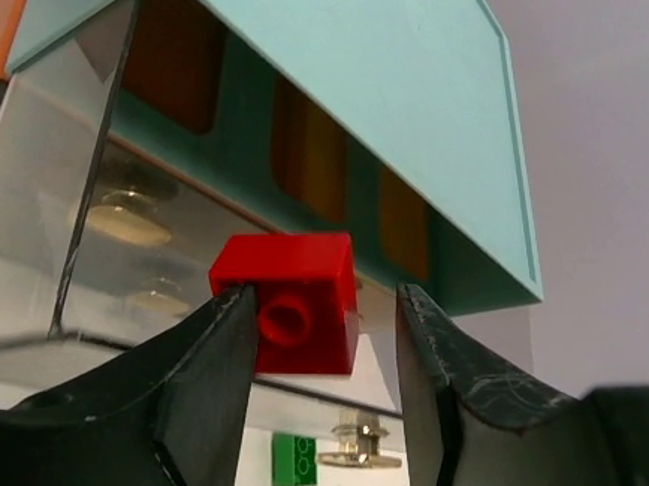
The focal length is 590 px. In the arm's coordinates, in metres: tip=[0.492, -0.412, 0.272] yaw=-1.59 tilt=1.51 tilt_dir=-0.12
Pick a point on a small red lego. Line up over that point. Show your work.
Small red lego: pixel (301, 275)
Going straight down, the gripper lands at: (323, 295)
Error right in the image: about -0.012 m
Error up in the image: about 0.000 m
Image right, in the arm's axes = (cos(yaw), sin(yaw)) = (cos(-1.59), sin(-1.59)) = (-0.019, -1.000)
Image up, in the arm's axes = (-sin(yaw), cos(yaw)) = (1.000, -0.019)
Move = error right * image right + error up * image up = -0.012 * (-0.019, -1.000) + 0.000 * (1.000, -0.019) = (0.000, 0.012) m
New position = tip + move = (0.492, -0.412) + (0.000, 0.012) = (0.492, -0.400) m
Distance to move = sqrt(0.000^2 + 0.012^2) = 0.012 m
Lined up before moving (within 0.02 m)? 0.012 < 0.02, so yes
